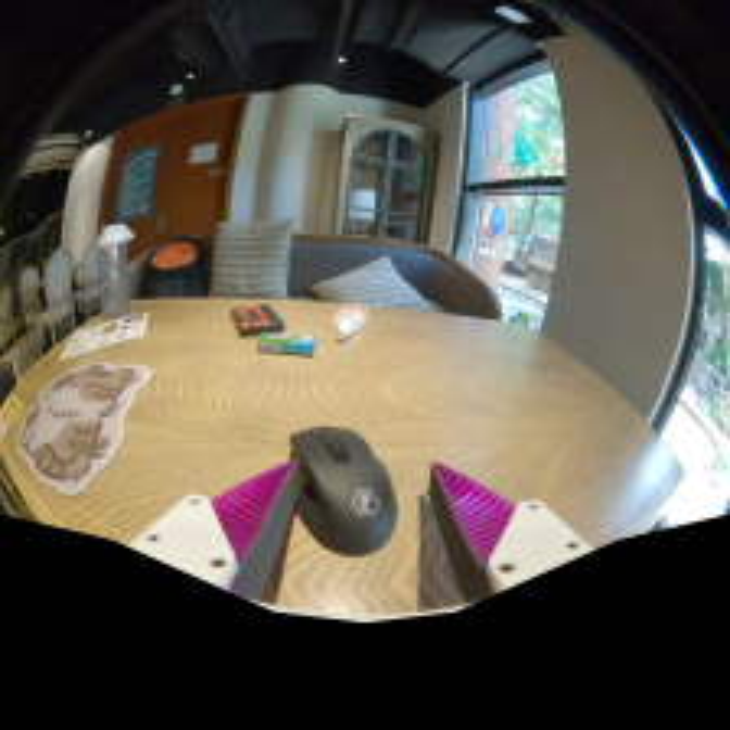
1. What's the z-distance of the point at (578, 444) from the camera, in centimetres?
27.3 centimetres.
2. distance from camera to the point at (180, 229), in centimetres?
232.5 centimetres.
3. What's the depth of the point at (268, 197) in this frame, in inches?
87.6 inches.
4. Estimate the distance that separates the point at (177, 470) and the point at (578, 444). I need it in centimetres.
43.6 centimetres.
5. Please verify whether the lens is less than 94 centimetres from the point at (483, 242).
No.
